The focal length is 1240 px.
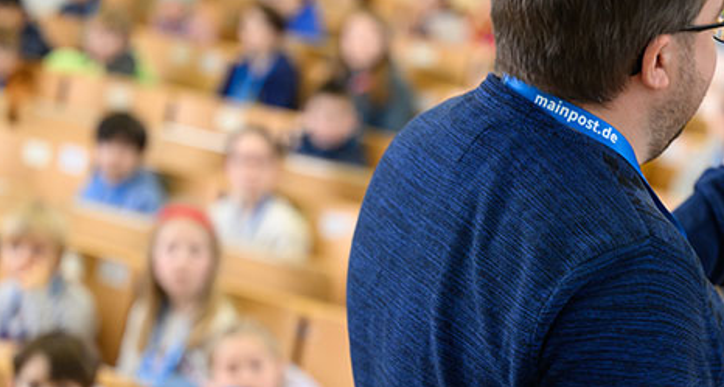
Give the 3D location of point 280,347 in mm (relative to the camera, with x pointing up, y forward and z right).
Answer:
(-367, 2995, -194)

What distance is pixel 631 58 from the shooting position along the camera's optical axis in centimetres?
92

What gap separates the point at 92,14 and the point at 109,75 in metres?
1.63

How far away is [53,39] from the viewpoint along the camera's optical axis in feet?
22.4

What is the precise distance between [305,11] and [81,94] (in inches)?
76.9

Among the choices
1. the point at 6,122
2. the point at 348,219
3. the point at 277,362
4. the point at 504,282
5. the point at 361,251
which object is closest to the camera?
the point at 504,282

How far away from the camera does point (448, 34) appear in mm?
7011

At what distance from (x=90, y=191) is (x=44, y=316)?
96cm

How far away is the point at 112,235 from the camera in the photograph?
3.77 meters

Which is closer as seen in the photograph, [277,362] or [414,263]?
[414,263]

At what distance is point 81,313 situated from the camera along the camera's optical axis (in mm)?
3326

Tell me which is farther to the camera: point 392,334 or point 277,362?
point 277,362

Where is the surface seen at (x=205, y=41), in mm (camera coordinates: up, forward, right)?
(817, 6707, -835)

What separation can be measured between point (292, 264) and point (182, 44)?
3130 millimetres

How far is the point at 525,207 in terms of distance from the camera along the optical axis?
909 millimetres

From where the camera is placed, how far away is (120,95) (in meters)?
5.40

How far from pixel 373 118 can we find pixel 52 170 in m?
1.43

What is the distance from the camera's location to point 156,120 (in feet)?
16.9

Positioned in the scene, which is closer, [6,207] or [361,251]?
[361,251]

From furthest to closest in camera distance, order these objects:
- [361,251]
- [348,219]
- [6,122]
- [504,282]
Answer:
[6,122] > [348,219] > [361,251] > [504,282]

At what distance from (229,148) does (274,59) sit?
73.1 inches

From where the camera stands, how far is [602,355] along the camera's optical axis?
0.86 m

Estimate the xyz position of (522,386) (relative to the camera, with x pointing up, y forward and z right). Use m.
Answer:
(-0.14, 0.90, 0.12)
